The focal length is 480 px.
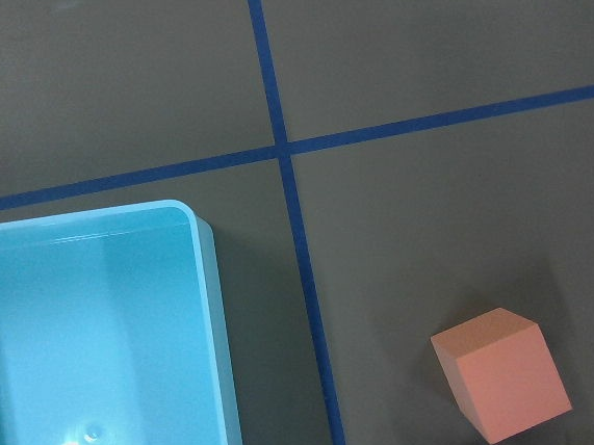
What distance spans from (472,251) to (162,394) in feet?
0.851

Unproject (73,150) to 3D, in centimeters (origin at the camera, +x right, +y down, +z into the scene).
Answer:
(-17.1, -5.5, 37.2)

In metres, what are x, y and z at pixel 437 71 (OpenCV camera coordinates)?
(0.109, -0.117, 0.375)

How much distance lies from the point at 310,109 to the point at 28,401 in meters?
0.306

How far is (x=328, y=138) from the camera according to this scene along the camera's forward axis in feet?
1.221

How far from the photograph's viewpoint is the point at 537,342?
1.026 ft

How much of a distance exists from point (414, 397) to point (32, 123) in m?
0.361

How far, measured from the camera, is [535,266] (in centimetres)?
37.2

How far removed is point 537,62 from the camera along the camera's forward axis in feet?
1.240

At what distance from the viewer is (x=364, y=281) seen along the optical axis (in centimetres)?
37.1

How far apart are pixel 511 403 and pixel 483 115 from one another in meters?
0.210

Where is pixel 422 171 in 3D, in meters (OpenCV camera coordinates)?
(0.097, -0.040, 0.373)

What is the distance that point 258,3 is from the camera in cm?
37.3

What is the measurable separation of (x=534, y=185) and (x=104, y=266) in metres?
0.335

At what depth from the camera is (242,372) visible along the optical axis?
36.9 cm

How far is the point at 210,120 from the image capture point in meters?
0.373

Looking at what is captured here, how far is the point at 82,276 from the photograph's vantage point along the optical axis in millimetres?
363

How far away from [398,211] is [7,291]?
30.1 cm
